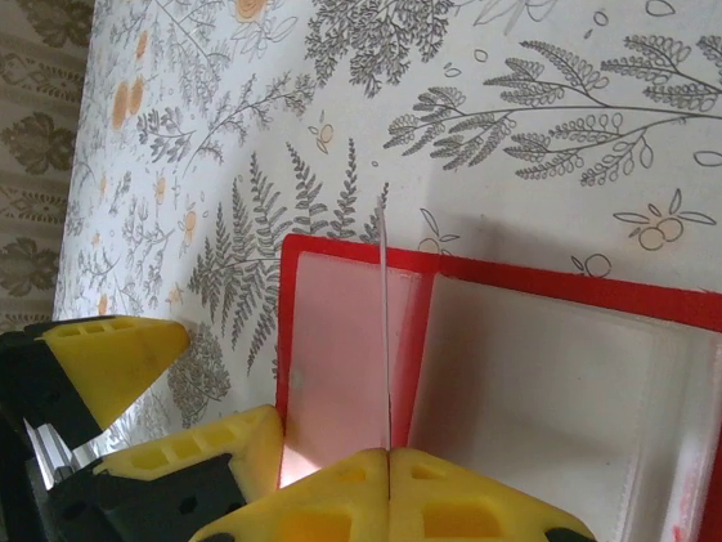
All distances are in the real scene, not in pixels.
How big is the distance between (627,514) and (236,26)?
0.27m

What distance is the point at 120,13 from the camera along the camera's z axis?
1.457 ft

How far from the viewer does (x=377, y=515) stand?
66 millimetres

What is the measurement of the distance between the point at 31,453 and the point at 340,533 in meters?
0.17

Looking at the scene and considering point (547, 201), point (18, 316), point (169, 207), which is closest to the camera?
point (547, 201)

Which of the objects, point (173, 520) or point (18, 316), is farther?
point (18, 316)

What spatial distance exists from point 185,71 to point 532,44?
247 millimetres

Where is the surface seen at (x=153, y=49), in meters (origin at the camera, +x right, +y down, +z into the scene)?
(-0.148, -0.158, 0.366)

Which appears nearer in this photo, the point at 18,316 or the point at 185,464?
the point at 185,464

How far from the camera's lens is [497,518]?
0.07m

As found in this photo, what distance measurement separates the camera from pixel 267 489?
17.3cm

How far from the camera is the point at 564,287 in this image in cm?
11.7

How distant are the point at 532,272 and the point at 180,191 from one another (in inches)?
9.40

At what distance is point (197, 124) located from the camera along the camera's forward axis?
11.57 inches

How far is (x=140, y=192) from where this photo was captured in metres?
0.36

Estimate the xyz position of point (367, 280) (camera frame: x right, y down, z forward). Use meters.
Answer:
(0.002, 0.003, 0.156)

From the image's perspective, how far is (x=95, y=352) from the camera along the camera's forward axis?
0.24m
